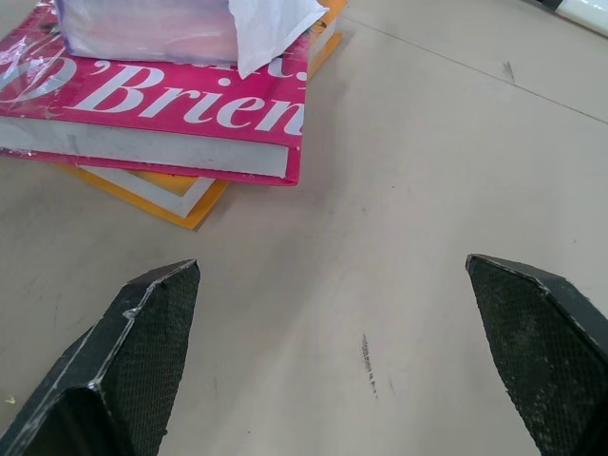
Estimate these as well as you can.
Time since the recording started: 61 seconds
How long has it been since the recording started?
It has been 61 seconds since the recording started.
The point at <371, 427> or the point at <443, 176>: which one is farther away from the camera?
The point at <443, 176>.
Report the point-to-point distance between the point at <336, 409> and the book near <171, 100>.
16.4 cm.
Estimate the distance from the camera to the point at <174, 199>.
20.0 cm.
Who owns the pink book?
Can't tell from the photo.
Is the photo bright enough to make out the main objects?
Yes, the scene is lit well enough to see the main objects clearly.
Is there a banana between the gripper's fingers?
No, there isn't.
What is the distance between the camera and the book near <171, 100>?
18.1 cm.
